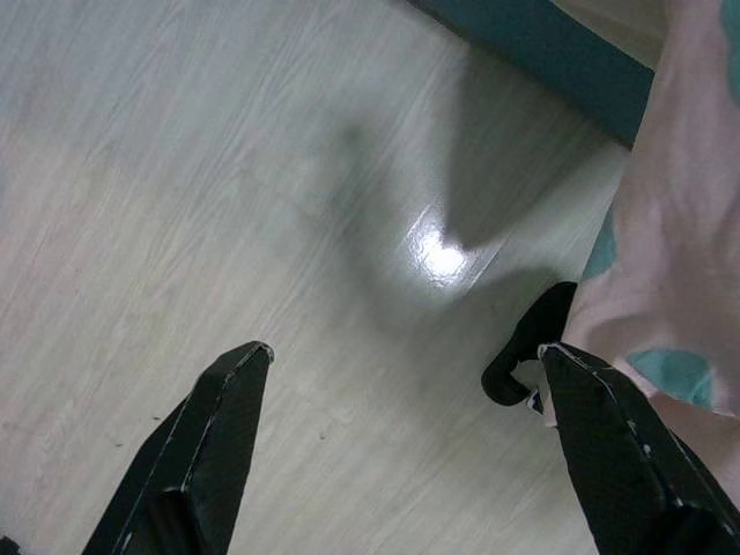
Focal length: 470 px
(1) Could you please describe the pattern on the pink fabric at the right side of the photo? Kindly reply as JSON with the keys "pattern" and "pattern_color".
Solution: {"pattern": "rounded spots", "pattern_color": "teal"}
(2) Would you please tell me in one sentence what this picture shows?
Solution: Two dark, worn gripper fingers reach over a pale wood-look floor, with pink and teal fabric and a black object at the right and a bright reflection of light near the middle.
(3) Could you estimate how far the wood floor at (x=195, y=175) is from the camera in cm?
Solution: 58.5 centimetres
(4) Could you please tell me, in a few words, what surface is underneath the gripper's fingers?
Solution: A pale wood-look floor
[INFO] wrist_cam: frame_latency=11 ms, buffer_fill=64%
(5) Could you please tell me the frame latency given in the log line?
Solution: 11 ms
